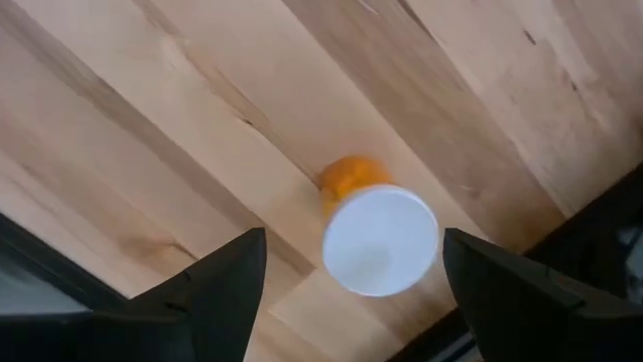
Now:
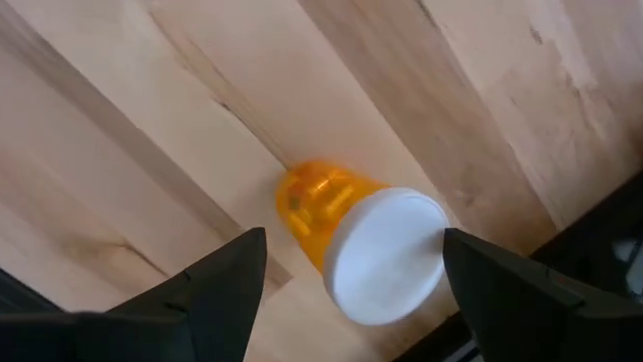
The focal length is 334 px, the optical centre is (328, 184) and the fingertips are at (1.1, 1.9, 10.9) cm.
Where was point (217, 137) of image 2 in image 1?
[245, 151]
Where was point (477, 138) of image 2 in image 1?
[478, 137]
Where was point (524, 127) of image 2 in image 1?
[524, 123]
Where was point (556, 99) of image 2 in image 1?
[554, 95]
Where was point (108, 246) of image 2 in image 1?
[160, 245]
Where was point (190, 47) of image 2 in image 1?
[216, 74]
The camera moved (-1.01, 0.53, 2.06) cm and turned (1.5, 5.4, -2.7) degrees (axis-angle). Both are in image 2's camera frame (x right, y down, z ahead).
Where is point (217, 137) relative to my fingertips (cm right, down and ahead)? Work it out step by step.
Match in image 1: (245, 151)
Lens distortion: small
With the camera's turn undone = (245, 151) rotated by (-1.5, -5.4, 2.7) degrees = (212, 154)
Disparity in y = 154 - 137 = 17 px
Pixels from centre = 154 - 184 = -30 px
Depth = (focal length * move down - pixels from centre * move ahead) / disparity = (334 * 0.53 - (-30) * 2.06) / 17 = (177.02 - (-61.8)) / 17 = 238.82 / 17 = 14.0 cm
Right of the camera = (x - centre x) * depth / focal length = (217 - 328) * 14.0 / 334 = -4.7 cm
Down from the camera = (y - centre y) * depth / focal length = (137 - 184) * 14.0 / 334 = -2.0 cm
Offset = (right, down, depth) - fingertips = (-4.7, -2.0, 14.0) - (1.1, 1.9, 10.9) = (-5.8, -3.9, 3.1) cm
Between the fingers? no
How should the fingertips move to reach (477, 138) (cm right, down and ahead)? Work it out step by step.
Match in image 1: (478, 137)
Lens distortion: small
With the camera's turn undone = (478, 137) rotated by (-1.5, -5.4, 2.7) degrees = (443, 154)
Disparity in x = 443 - 477 = -34 px
Pixels from centre = 443 - 328 = 115 px
Depth = (focal length * move right - pixels from centre * move ahead) / disparity = (334 * (-1.01) - 115 * 2.06) / (-34) = (-337.34 - 236.9) / (-34) = -574.24 / (-34) = 16.9 cm
Right of the camera = (x - centre x) * depth / focal length = (477 - 328) * 16.9 / 334 = 7.5 cm
Down from the camera = (y - centre y) * depth / focal length = (138 - 184) * 16.9 / 334 = -2.3 cm
Offset = (right, down, depth) - fingertips = (7.5, -2.3, 16.9) - (1.1, 1.9, 10.9) = (6.4, -4.2, 6.0) cm
Between the fingers? no
